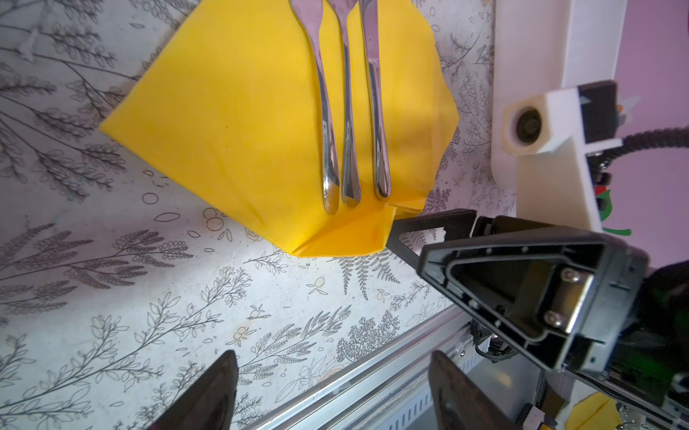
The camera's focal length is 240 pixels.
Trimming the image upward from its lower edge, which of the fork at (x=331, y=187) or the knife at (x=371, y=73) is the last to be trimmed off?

The knife

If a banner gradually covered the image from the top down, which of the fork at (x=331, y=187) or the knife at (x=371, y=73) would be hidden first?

The knife

